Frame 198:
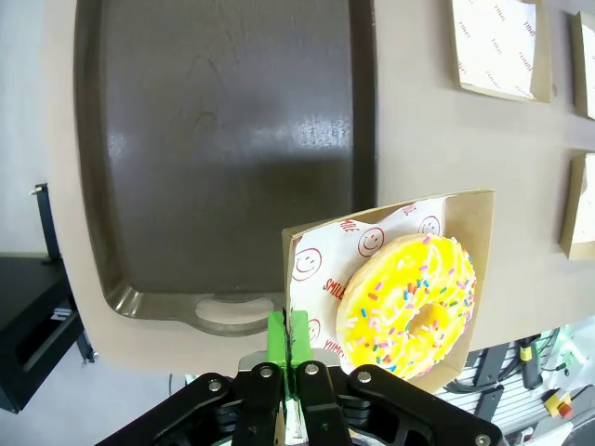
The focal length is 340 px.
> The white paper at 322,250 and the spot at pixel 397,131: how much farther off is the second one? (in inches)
6.5
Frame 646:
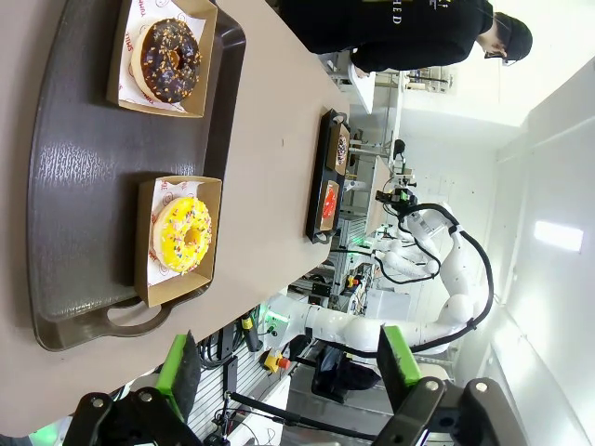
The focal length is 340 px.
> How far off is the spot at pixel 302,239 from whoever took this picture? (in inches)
36.4
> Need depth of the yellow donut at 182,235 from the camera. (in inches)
15.0
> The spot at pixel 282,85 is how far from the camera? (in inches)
24.9
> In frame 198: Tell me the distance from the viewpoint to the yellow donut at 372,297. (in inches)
6.1
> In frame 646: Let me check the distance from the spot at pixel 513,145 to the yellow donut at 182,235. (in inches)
184.6
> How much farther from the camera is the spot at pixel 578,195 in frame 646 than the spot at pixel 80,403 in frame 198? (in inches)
29.4
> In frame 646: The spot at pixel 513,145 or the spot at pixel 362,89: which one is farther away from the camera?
spot at pixel 513,145
